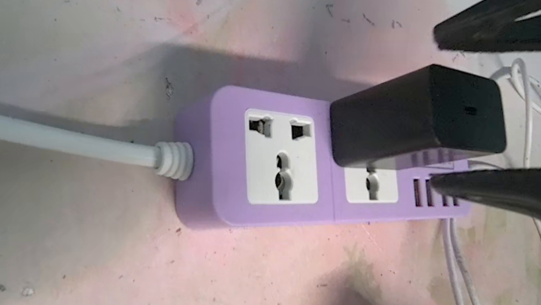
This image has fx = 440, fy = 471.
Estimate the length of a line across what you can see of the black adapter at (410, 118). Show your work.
True span ≈ 6.6 cm
Opposite edges: (331, 131), (501, 104)
Apparent span = √((501 − 331)² + (131 − 104)²) = 172 px
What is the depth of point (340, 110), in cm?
18.4
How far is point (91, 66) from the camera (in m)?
0.161
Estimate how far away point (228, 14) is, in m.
0.200
